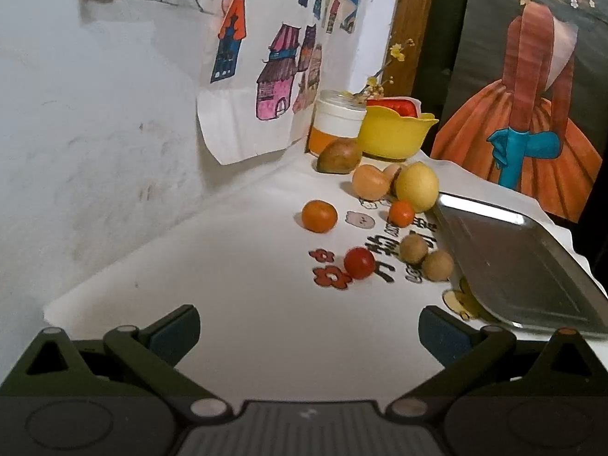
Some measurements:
Making a collage where they overlap and the real depth order is kept, which of the red cherry tomato at pixel (359, 263) or the brownish pear-like fruit at pixel (340, 155) goes in front?
the red cherry tomato
Sweeping a ruler's edge bottom-to-top across the picture, which object does it meet first, the red cherry tomato at pixel (359, 263) or the peach-coloured fruit at pixel (371, 182)?
the red cherry tomato
Claim one says the brownish pear-like fruit at pixel (340, 155) is the smaller object; claim two says the red cherry tomato at pixel (359, 263) is the smaller object. Which is right, claim two or claim one?
claim two
